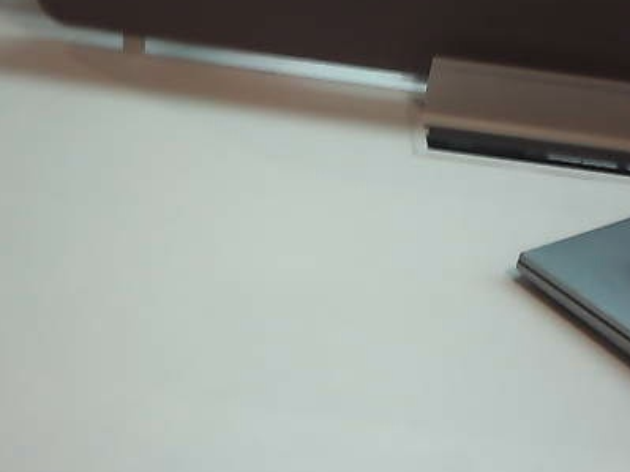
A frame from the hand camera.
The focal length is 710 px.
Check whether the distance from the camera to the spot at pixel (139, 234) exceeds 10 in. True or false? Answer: True.
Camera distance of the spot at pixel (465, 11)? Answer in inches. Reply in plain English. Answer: In this image, the depth of the spot at pixel (465, 11) is roughly 28.4 in.
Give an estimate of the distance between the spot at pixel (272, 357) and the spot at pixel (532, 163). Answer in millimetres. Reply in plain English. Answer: The spot at pixel (272, 357) and the spot at pixel (532, 163) sit about 375 mm from each other.
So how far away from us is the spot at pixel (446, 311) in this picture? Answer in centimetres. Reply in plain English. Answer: Looking through the camera, the spot at pixel (446, 311) is about 46.8 cm away.
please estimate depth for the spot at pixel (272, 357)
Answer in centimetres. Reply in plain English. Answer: The range from the camera to the spot at pixel (272, 357) is 41.1 cm.
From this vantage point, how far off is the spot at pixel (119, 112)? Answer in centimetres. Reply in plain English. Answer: The range from the camera to the spot at pixel (119, 112) is 65.7 cm.
